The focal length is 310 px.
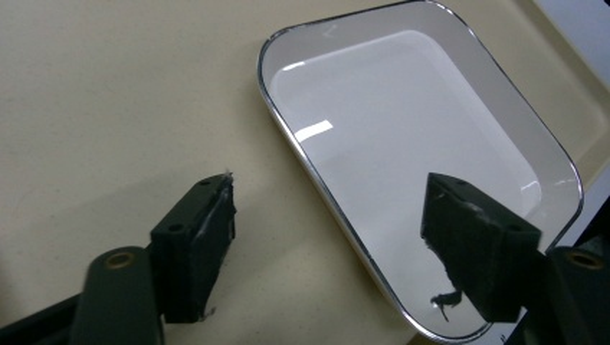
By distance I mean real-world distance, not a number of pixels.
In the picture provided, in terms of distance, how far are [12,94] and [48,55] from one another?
23 millimetres

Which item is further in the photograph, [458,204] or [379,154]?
[379,154]

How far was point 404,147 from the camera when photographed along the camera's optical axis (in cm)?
18.6

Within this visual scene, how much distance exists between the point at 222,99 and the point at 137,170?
53mm

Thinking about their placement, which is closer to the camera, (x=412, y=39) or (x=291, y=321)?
(x=291, y=321)

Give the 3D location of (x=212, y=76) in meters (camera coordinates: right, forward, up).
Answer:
(-0.048, 0.161, 0.050)

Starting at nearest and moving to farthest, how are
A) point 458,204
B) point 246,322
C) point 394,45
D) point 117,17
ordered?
point 458,204 → point 246,322 → point 117,17 → point 394,45

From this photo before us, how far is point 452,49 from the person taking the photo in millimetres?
228

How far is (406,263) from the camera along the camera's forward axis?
155 millimetres

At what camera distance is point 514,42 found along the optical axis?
0.820ft

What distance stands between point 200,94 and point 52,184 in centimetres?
7.3

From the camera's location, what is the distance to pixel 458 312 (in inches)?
5.82

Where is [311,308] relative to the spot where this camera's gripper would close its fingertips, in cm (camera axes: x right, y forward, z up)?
(-0.7, 2.2, -5.1)

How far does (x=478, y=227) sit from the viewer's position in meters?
0.07

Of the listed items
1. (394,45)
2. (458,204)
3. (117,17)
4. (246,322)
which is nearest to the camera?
(458,204)

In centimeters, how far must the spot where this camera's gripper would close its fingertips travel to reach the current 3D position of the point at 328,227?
4.2

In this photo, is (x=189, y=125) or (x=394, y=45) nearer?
(x=189, y=125)

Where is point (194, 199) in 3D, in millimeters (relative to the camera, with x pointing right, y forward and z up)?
(-30, 84, -7)

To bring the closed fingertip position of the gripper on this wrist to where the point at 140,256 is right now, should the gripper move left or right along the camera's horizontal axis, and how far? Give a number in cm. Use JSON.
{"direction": "left", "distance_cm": 4.4}

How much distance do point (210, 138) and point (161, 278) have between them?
0.09m

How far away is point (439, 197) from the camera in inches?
3.63

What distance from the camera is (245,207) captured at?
143 mm

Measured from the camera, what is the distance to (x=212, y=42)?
16.9 cm

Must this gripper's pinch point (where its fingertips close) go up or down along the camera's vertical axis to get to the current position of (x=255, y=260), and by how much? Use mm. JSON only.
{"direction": "down", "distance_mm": 31}

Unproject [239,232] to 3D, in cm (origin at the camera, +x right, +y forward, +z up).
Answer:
(-2.9, 13.8, -2.6)

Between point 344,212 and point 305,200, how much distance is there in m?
0.02
